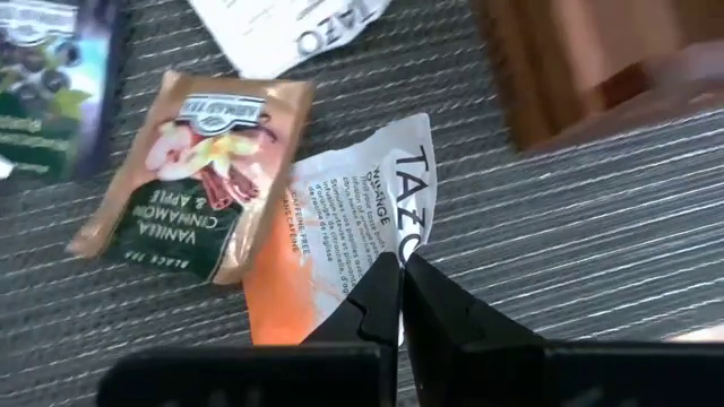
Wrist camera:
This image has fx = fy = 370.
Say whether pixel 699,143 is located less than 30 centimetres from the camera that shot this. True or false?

True

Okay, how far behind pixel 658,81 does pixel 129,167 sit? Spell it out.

Five centimetres

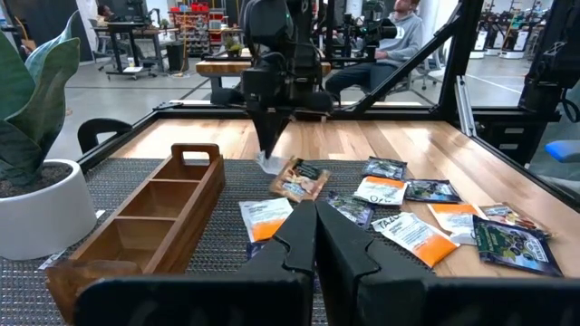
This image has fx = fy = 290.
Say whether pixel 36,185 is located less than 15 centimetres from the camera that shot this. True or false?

False

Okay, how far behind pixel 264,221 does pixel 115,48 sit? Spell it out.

Three hundred forty-two centimetres

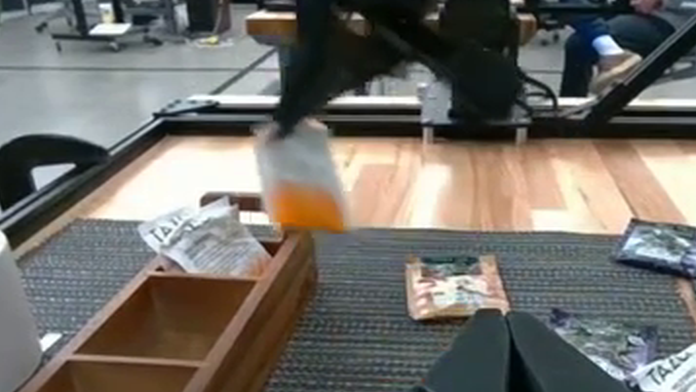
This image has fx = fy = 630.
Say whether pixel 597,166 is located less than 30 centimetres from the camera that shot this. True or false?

False

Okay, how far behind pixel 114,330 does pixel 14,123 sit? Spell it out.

Two hundred seventy-seven centimetres

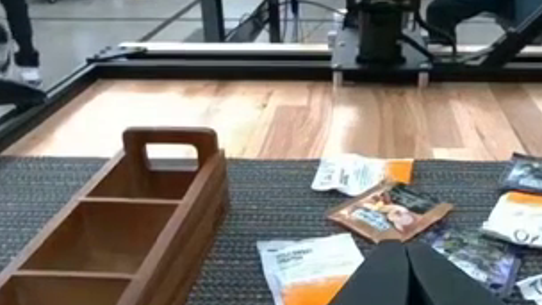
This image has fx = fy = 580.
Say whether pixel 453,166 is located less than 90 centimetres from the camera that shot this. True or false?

True

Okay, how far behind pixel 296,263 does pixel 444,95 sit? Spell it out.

Twenty-nine centimetres

